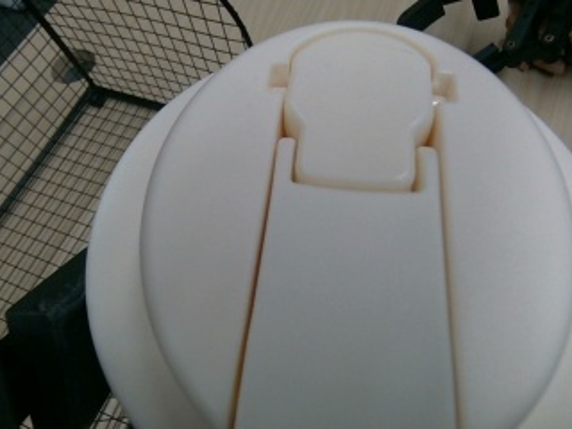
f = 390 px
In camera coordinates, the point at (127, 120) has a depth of 15.0 inches.
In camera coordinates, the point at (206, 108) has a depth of 2.8 inches.
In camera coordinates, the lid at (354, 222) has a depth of 2.3 inches.
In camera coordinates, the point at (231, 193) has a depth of 2.4 inches.
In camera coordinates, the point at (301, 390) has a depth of 1.9 inches.
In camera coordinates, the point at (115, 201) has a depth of 2.9 inches.
